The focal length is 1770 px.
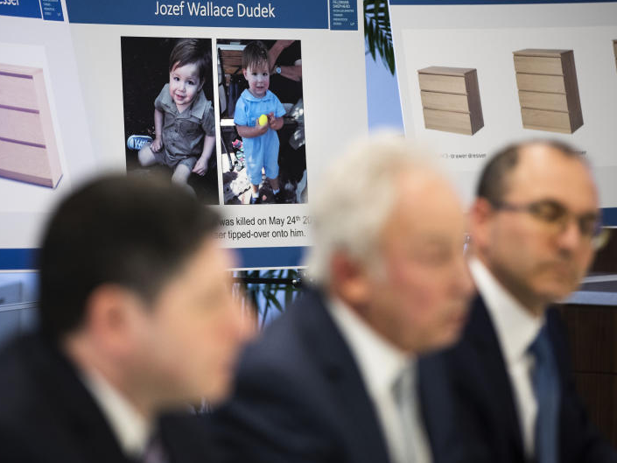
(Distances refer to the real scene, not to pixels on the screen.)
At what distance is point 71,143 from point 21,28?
16.9 inches

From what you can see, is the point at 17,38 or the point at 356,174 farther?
the point at 17,38

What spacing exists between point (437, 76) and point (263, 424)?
15.1 feet

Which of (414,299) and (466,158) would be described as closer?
(414,299)

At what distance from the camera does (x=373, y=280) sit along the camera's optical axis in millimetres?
2316

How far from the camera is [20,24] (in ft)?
19.8

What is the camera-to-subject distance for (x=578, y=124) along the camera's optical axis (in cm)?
682

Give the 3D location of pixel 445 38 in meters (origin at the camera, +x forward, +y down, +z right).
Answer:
(6.79, -0.74, 0.53)

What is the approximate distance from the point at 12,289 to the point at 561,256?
8239 millimetres

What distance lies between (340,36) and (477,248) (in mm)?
3633

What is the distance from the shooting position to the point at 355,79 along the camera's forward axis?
687cm

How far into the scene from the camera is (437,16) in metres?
6.81

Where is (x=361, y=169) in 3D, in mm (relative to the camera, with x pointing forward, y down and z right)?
(2331, -82, 69)

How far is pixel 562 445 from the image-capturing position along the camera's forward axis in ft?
11.0

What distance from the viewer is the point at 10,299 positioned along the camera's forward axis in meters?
11.1

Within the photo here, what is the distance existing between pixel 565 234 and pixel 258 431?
3.85ft

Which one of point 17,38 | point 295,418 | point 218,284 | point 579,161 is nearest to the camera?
point 218,284

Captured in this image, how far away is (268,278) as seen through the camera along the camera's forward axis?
7.14 m

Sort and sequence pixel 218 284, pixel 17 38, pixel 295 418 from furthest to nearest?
pixel 17 38 → pixel 295 418 → pixel 218 284

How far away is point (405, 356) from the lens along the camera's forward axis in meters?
2.45

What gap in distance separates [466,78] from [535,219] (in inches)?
139

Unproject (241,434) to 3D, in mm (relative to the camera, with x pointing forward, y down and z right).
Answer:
(2263, 260, -85)
